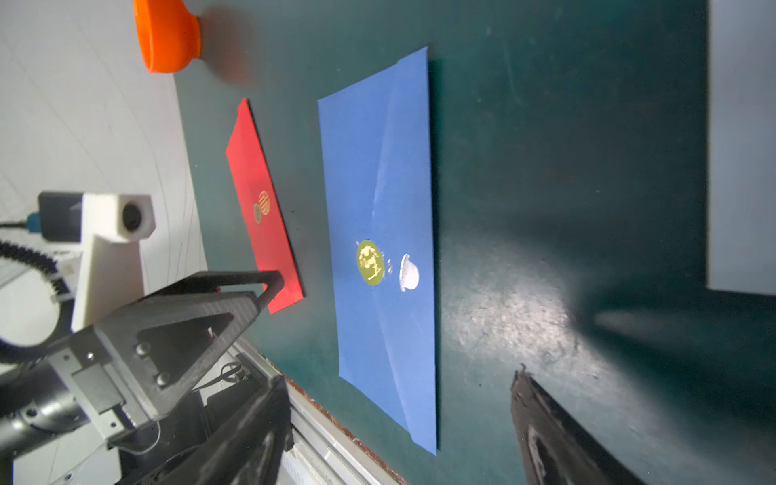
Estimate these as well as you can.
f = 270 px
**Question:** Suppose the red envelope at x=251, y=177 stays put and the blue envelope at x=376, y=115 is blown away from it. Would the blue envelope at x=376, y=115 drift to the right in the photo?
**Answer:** yes

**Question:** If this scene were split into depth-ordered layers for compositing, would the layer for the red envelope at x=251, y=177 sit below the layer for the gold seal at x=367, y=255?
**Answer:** yes

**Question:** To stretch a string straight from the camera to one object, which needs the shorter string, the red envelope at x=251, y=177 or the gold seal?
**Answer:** the gold seal

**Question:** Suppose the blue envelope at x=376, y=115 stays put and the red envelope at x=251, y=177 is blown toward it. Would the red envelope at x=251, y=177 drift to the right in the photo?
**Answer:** yes

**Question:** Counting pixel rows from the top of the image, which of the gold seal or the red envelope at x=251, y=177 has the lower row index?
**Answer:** the red envelope

